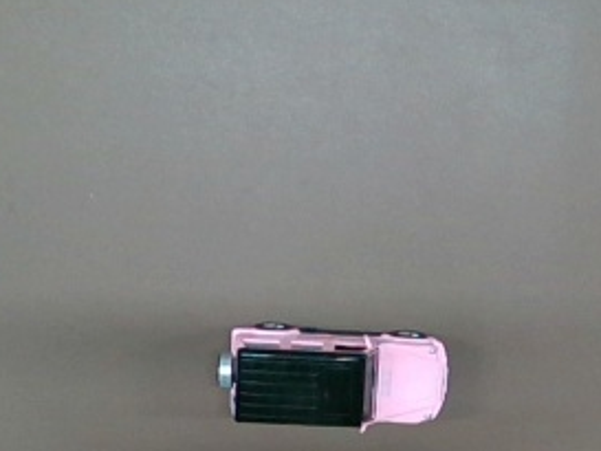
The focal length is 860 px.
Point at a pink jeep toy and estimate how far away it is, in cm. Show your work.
Position in the image: (289, 375)
Edges: (218, 369), (444, 384)
Size in the image = sqrt((444 - 218)^2 + (384 - 369)^2) = 226 px
Real size ≈ 13.0 cm
Depth = focal length * real size / size in the image = 860 * 13.0 / 226 = 49.5 cm
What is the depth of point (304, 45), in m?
0.480
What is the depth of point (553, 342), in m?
0.522
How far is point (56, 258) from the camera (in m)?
0.497
